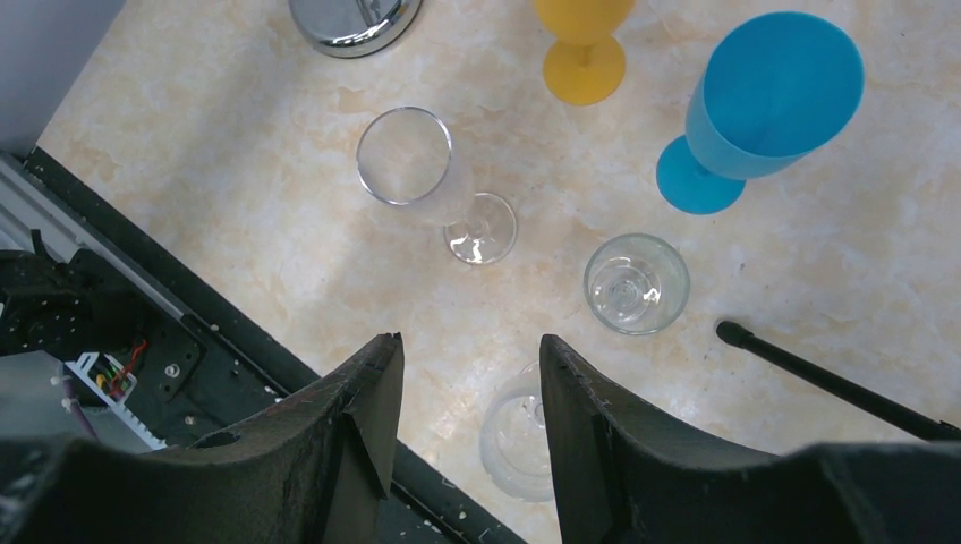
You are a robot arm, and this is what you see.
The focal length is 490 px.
- Which has fewer pixel columns between it and the image's right edge: the blue goblet at [779, 91] or the yellow goblet at [585, 65]? Answer in JSON.
- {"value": "the blue goblet"}
- Moving sideways, through which edge could the blue goblet at [779, 91] leave the frame only after the longer trip: left or right? Answer in JSON.
- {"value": "left"}
